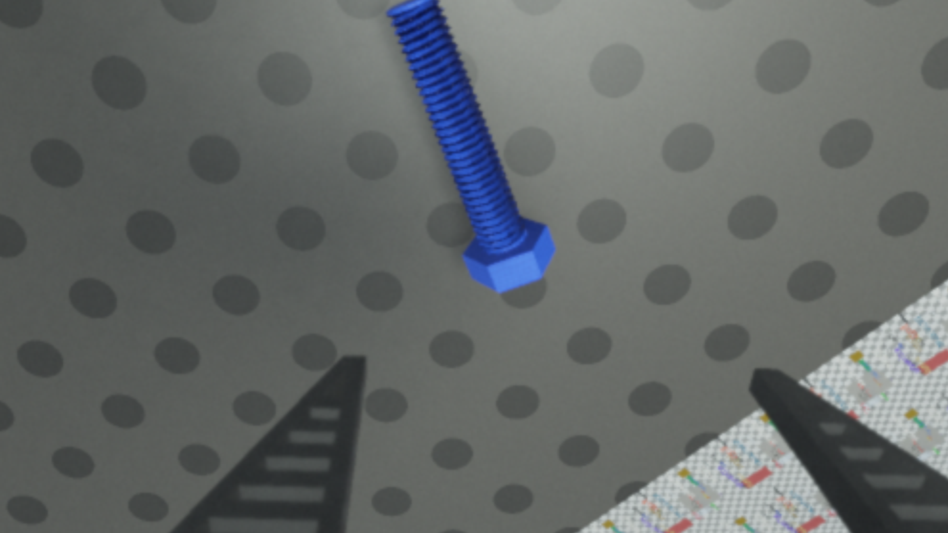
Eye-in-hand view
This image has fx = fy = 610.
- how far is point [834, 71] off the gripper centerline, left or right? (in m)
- 0.135 m right.
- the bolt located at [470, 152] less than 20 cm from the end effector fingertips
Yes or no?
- Yes.
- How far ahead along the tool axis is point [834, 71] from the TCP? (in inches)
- 5.9 in.
